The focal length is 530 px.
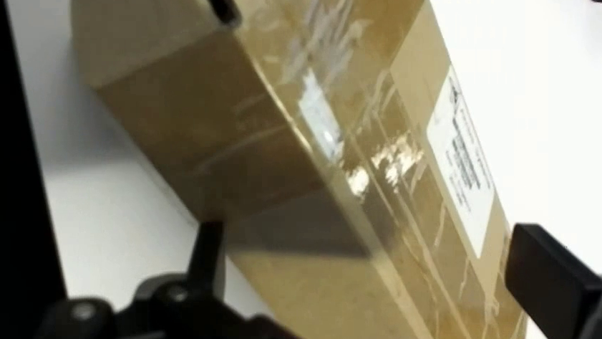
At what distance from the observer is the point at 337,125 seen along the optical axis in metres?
0.157

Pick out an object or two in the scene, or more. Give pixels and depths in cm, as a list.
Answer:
- box (205, 110): 13.8 cm

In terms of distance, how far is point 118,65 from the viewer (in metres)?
0.133

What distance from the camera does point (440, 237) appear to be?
0.215 m

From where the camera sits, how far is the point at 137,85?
0.135 m

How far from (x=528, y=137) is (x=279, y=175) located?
27.8cm

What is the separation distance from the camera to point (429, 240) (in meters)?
0.205

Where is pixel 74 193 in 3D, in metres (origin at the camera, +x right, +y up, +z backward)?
(-0.098, -0.010, -0.221)

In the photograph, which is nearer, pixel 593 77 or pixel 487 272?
pixel 487 272

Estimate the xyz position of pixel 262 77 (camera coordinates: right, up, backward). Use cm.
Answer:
(-1.0, 2.3, -13.2)

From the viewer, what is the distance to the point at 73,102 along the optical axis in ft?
0.696

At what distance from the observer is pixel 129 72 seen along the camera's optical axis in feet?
0.435

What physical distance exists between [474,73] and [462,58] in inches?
0.62

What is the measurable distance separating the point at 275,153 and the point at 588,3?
12.49 inches

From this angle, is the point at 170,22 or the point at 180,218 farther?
the point at 180,218

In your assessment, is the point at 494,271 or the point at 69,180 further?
the point at 494,271

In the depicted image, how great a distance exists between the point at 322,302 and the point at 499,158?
0.743 ft

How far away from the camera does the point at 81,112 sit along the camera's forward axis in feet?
0.705
